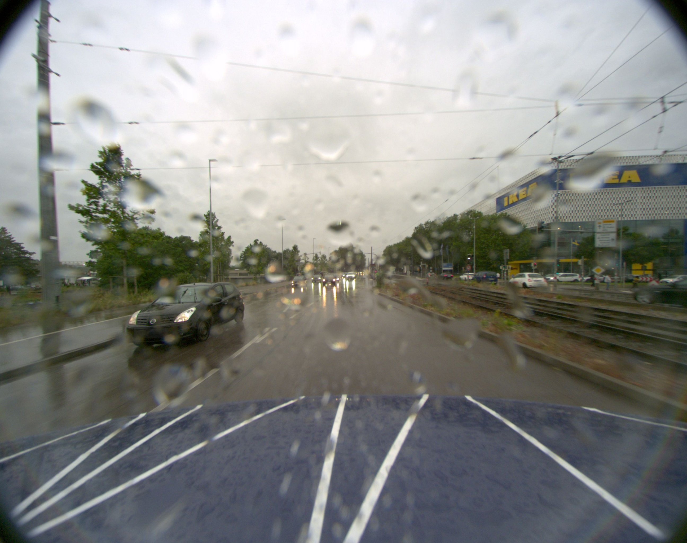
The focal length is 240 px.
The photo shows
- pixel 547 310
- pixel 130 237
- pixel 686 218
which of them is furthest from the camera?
pixel 686 218

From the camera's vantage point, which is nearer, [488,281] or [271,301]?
[271,301]

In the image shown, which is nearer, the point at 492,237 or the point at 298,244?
the point at 298,244

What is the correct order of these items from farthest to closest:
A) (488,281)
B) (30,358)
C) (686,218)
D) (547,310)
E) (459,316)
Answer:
(686,218) → (488,281) → (547,310) → (459,316) → (30,358)

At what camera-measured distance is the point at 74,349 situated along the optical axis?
580 cm

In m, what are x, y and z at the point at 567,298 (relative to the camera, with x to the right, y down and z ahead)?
(12.85, 1.42, 13.95)

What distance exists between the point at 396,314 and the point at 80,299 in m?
13.9

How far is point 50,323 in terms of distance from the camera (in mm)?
8517

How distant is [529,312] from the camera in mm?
10271

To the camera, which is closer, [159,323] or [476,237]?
[159,323]

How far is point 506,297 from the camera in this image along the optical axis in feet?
54.9

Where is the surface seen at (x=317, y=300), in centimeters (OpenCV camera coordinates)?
(-166, 162, 1476)

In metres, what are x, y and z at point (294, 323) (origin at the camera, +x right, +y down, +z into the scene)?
(-1.71, 1.69, 8.25)

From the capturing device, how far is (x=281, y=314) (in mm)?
10123

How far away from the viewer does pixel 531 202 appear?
73.7 meters

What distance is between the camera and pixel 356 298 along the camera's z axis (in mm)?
15561

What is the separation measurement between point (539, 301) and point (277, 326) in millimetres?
14851

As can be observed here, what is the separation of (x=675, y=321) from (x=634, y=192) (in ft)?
291

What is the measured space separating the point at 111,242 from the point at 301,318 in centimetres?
1178

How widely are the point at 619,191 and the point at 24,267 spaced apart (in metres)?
155

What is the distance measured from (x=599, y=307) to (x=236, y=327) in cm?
1646

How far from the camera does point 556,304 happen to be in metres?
12.6

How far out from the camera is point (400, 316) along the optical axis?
343 inches
